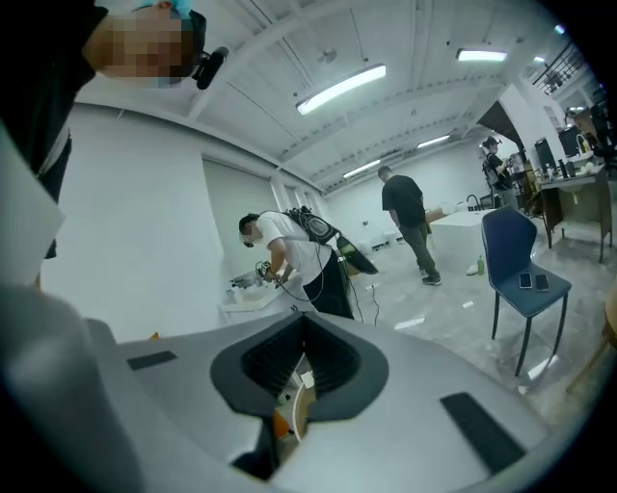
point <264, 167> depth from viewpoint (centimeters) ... 244.6
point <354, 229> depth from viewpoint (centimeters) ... 482.4
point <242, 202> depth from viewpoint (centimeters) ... 199.3
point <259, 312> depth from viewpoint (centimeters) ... 88.7
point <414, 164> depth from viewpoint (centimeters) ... 363.2
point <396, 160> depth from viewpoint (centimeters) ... 373.8
